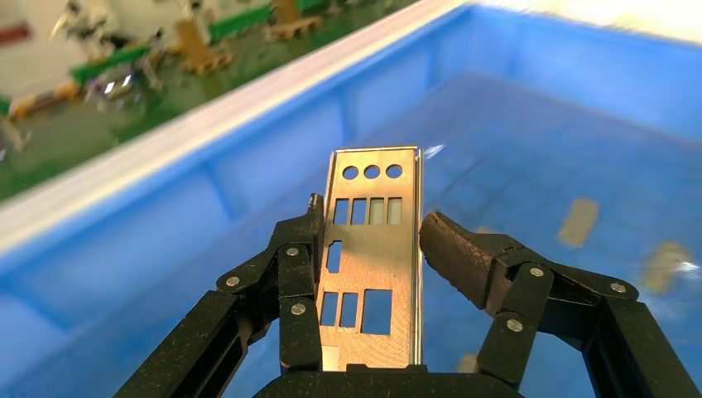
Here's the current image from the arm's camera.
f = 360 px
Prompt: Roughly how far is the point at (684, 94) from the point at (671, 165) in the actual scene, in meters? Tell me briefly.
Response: About 0.063 m, straight-line.

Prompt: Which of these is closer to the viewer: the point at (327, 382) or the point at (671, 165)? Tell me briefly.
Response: Looks like the point at (327, 382).

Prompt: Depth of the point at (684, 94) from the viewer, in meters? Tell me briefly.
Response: Estimated at 0.302 m.

